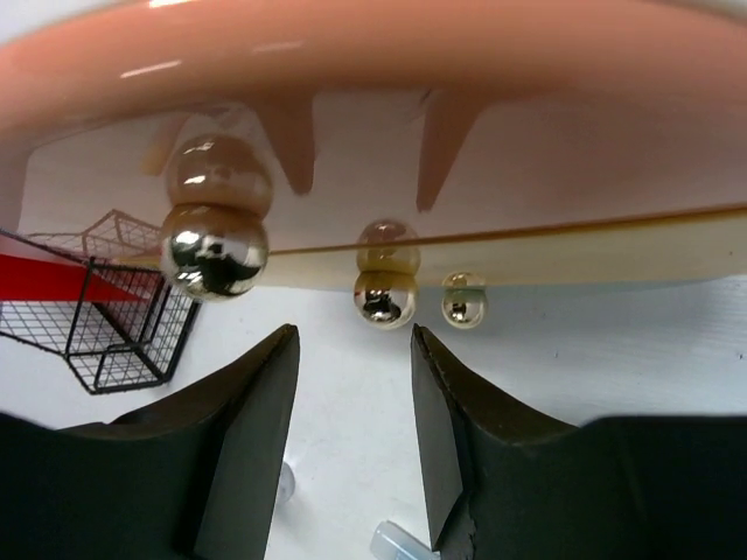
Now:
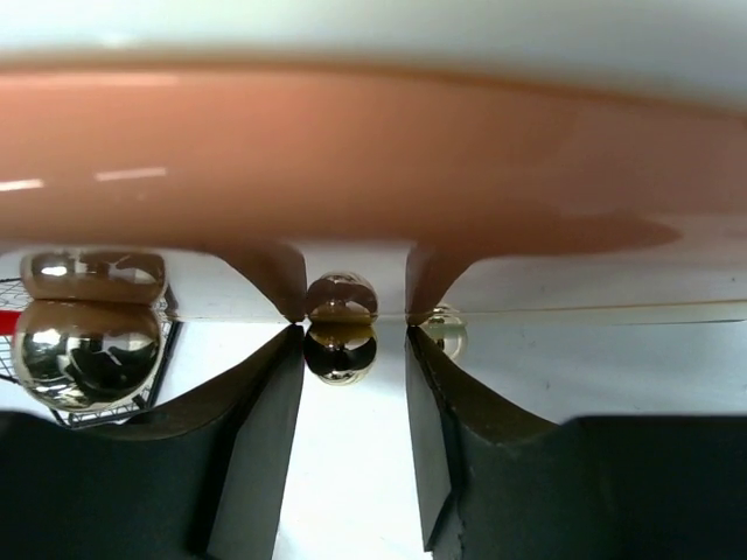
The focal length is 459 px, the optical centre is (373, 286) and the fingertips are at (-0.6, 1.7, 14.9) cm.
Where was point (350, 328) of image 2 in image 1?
[395, 276]
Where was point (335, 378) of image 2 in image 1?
[379, 320]
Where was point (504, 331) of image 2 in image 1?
[520, 305]
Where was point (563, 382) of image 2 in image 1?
[570, 352]
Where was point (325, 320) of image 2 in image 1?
[373, 268]
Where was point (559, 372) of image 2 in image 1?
[568, 343]
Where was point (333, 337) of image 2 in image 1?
[379, 283]
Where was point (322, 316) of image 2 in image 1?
[372, 263]
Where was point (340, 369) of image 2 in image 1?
[385, 311]
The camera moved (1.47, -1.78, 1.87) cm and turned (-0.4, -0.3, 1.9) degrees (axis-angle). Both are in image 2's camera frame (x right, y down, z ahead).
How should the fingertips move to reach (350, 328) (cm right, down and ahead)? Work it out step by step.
Same point in image 1: (395, 276)
Lens distortion: small
With the camera's turn undone = (395, 276) rotated by (0.4, 0.3, -1.9) degrees = (397, 272)
Parallax in y = 272 - 328 = -56 px
Pixels from centre = 272 - 286 = -14 px
Depth = (focal length * move down - pixels from centre * move ahead) / parallax = (459 * (-1.78) - (-14) * 1.87) / (-56) = (-817.02 - (-26.18)) / (-56) = -790.84 / (-56) = 14.1 cm
Right of the camera = (x - centre x) * depth / focal length = (350 - 373) * 14.1 / 459 = -0.7 cm
Down from the camera = (y - centre y) * depth / focal length = (328 - 286) * 14.1 / 459 = 1.3 cm
From the fingertips = (right, down, depth) - fingertips = (-0.7, 1.3, 14.1) - (-0.6, 1.7, 14.9) = (-0.1, -0.4, -0.8) cm
Would the fingertips close on that exact spot? yes
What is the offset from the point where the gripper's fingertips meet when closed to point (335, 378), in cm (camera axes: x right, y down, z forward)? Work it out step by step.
Same point in image 1: (379, 320)
Lens distortion: small
With the camera's turn undone = (379, 320) rotated by (0.4, 0.3, -1.9) degrees = (382, 317)
Parallax in y = 317 - 378 = -61 px
Pixels from centre = 317 - 286 = 31 px
Depth = (focal length * move down - pixels from centre * move ahead) / parallax = (459 * (-1.78) - 31 * 1.87) / (-61) = (-817.02 - 57.97) / (-61) = -874.99 / (-61) = 14.3 cm
Right of the camera = (x - centre x) * depth / focal length = (335 - 373) * 14.3 / 459 = -1.2 cm
Down from the camera = (y - centre y) * depth / focal length = (378 - 286) * 14.3 / 459 = 2.9 cm
From the fingertips = (right, down, depth) - fingertips = (-1.2, 2.9, 14.3) - (-0.6, 1.7, 14.9) = (-0.6, 1.2, -0.6) cm
Would the fingertips close on that exact spot? yes
